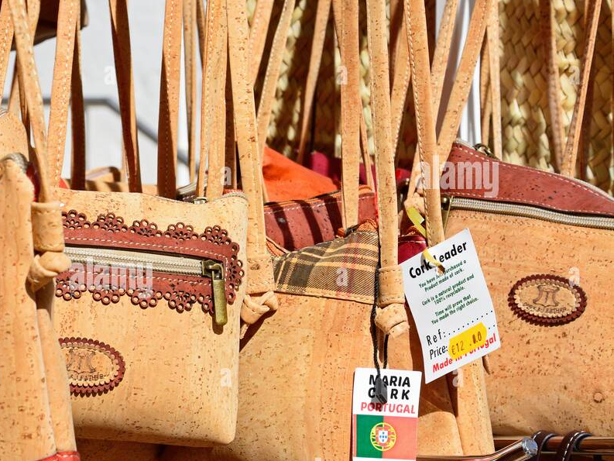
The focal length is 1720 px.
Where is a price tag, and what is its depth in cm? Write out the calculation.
Pixel: (451, 305)
Edges: (445, 241), (455, 368)
Span in pixels = √((455 - 445)² + (368 - 241)²) = 127 px
True span ≈ 8.6 cm
Depth = focal length · true span / span in pixels = 1720 · 8.6 / 127 = 116.5 cm
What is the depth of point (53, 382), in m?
0.99
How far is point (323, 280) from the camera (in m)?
1.17
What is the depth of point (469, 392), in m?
1.19
